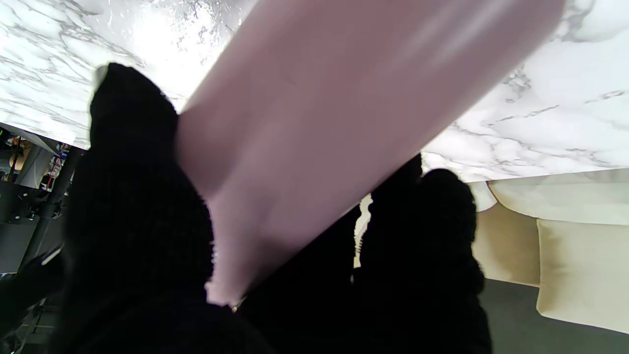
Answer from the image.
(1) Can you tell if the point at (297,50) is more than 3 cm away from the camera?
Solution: Yes.
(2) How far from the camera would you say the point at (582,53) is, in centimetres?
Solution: ~16.2 cm.
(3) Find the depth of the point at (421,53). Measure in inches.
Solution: ~2.8 in.
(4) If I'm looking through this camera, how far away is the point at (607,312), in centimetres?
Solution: ~34.8 cm.
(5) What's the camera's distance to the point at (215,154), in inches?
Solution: ~3.3 in.
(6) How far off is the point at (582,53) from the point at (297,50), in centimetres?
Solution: ~19.8 cm.
